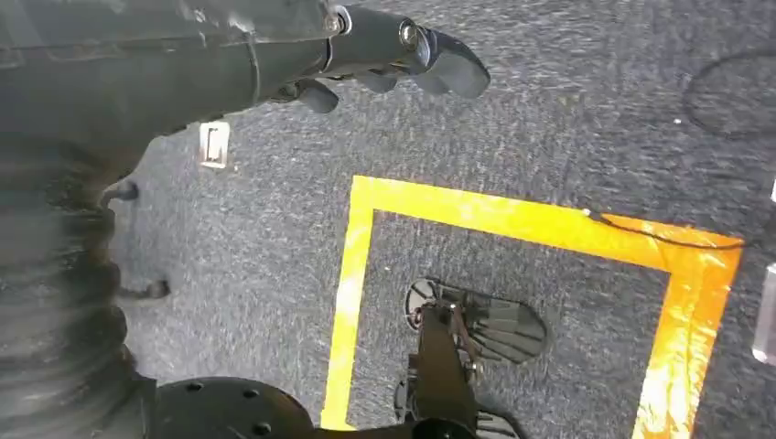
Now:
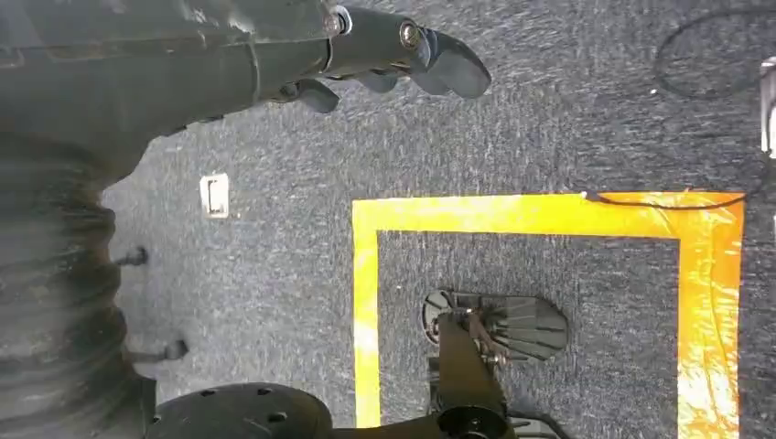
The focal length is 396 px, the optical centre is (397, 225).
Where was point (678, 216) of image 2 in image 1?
[675, 250]
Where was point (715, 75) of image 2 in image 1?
[744, 116]
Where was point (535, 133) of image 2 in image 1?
[550, 141]
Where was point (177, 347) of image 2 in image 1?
[160, 287]
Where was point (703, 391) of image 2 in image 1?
[661, 418]
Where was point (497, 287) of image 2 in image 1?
[484, 286]
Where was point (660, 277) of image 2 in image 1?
[644, 305]
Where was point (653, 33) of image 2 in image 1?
[691, 60]
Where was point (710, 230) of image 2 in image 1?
[702, 269]
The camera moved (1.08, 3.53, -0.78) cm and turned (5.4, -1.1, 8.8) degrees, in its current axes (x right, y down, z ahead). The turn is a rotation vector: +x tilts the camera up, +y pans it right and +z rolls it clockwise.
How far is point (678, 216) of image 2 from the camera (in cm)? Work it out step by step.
In image 1: (675, 250)
Lens distortion: small
Corrected for the turn = (675, 250) rotated by (-5.4, 1.1, -8.8) degrees = (691, 244)
Disparity in y = 244 - 216 = 28 px
Pixels from centre = 244 - 225 = 19 px
Depth = (focal length * move down - pixels from centre * move ahead) / disparity = (396 * 3.53 - 19 * (-0.78)) / 28 = (1397.88 - (-14.82)) / 28 = 1412.7 / 28 = 50.5 cm
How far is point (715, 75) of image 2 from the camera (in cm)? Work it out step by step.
In image 1: (744, 116)
Lens distortion: small
Corrected for the turn = (744, 116) rotated by (-5.4, 1.1, -8.8) degrees = (730, 102)
Disparity in y = 102 - 75 = 27 px
Pixels from centre = 102 - 225 = -123 px
Depth = (focal length * move down - pixels from centre * move ahead) / disparity = (396 * 3.53 - (-123) * (-0.78)) / 27 = (1397.88 - 95.94) / 27 = 1301.94 / 27 = 48.2 cm
